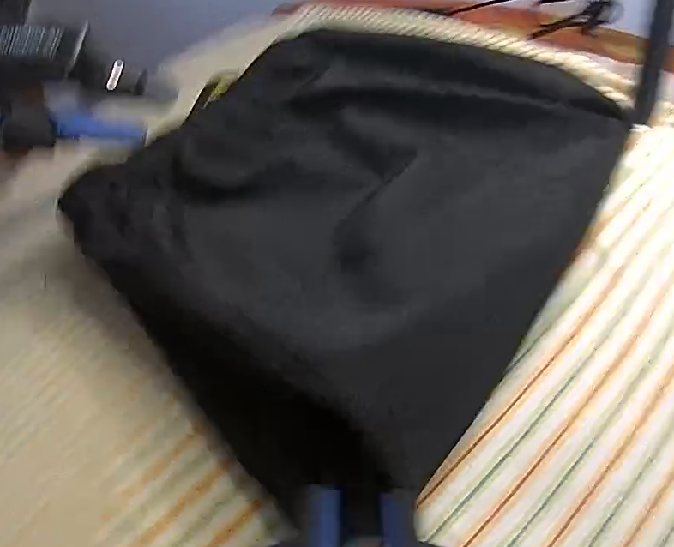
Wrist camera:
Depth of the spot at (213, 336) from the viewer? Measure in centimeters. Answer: Roughly 16.9 cm.
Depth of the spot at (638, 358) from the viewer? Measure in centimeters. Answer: Roughly 14.7 cm.
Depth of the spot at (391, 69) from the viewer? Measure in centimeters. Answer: Roughly 27.6 cm.
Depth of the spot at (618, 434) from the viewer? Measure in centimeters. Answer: Roughly 13.1 cm.
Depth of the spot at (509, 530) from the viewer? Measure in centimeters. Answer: Roughly 11.9 cm.
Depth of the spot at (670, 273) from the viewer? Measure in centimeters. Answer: Roughly 16.8 cm.
